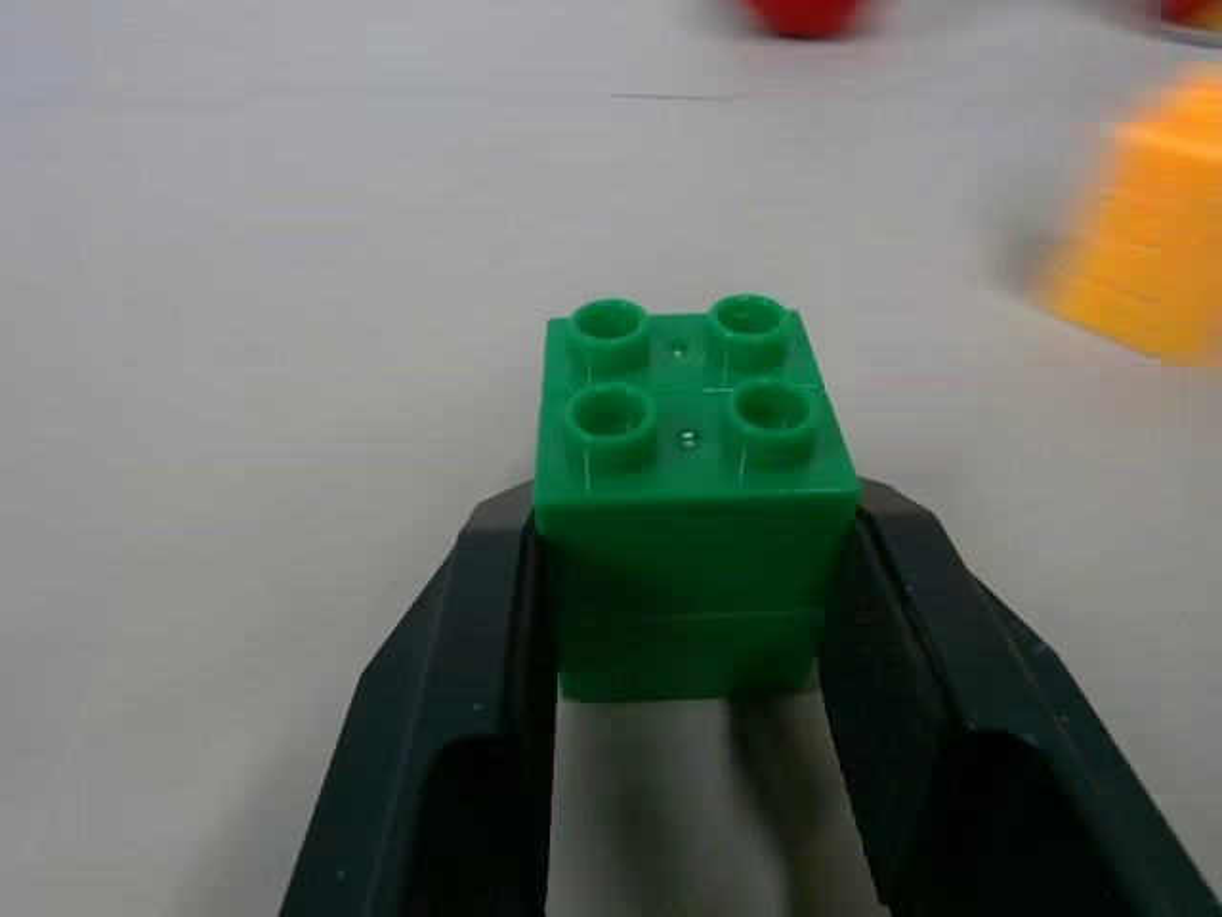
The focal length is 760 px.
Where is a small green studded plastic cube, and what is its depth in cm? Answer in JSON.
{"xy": [697, 482], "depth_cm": 7.6}
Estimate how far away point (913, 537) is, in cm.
7.3
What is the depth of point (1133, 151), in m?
0.128
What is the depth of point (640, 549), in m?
0.079
